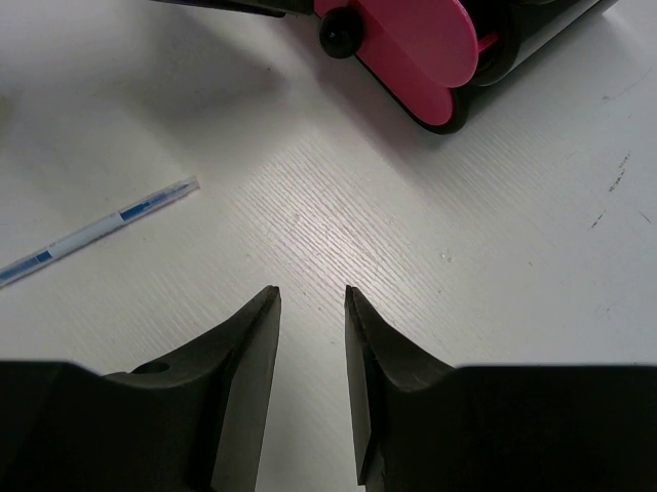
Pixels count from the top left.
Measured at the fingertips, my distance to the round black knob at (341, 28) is 7 inches.
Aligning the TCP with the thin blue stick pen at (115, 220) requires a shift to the left.
